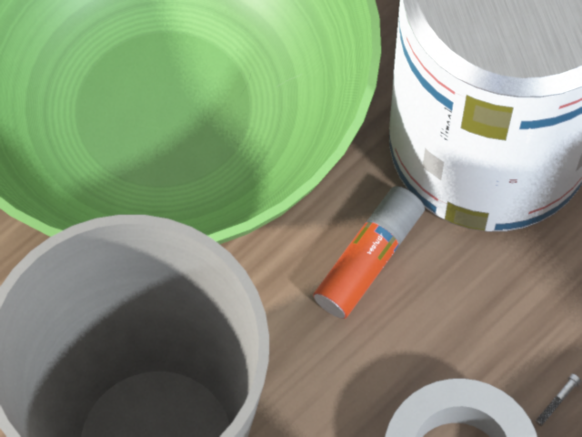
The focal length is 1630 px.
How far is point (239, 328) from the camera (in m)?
0.492
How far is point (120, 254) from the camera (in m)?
0.493
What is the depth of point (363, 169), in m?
0.597
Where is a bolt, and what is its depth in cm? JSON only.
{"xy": [558, 399], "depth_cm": 55.7}
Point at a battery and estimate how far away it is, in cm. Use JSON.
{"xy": [368, 252], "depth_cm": 56.9}
